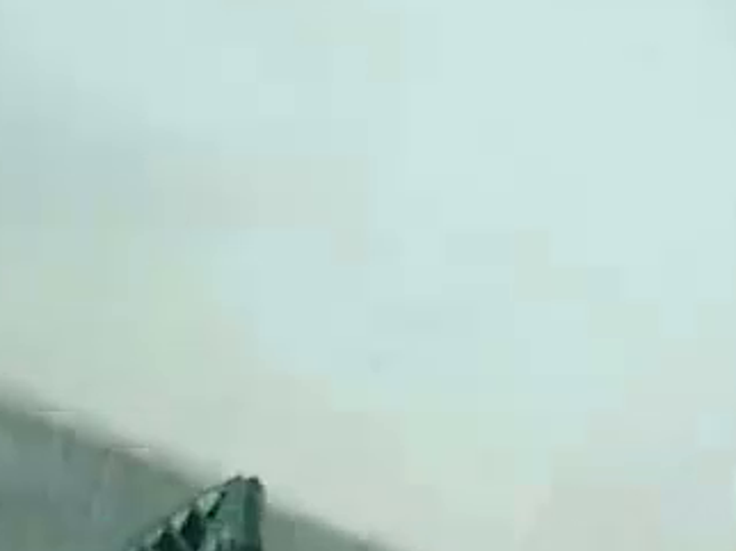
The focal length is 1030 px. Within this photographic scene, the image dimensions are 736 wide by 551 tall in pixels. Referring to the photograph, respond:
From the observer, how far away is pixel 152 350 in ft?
0.941

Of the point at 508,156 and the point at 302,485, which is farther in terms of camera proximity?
the point at 302,485

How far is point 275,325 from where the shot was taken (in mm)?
281

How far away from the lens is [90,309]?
0.278m

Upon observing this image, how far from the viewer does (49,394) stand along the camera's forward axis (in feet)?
0.951

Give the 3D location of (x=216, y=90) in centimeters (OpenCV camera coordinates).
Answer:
(-3.5, -4.2, 23.5)

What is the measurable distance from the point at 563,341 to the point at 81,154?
0.136m

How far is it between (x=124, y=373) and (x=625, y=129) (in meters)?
0.152

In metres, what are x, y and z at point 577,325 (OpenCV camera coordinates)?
(0.056, 0.014, 0.279)

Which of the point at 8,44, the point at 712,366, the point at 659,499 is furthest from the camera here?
the point at 659,499

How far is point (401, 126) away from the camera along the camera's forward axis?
0.240 metres

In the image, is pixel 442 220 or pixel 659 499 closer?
pixel 442 220

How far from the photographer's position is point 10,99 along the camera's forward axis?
0.781 ft

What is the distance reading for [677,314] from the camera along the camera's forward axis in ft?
0.901

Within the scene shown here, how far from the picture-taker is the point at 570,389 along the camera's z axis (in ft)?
0.962

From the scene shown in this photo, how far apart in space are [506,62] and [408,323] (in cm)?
8.1

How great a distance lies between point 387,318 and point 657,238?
0.073m

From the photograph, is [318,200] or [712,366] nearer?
[318,200]

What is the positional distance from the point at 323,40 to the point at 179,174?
0.167ft

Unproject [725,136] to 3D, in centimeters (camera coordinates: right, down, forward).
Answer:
(8.1, -3.2, 23.7)

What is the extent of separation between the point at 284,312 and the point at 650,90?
0.109m

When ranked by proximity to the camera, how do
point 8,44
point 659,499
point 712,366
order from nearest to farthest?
point 8,44
point 712,366
point 659,499

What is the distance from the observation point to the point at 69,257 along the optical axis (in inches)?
10.48
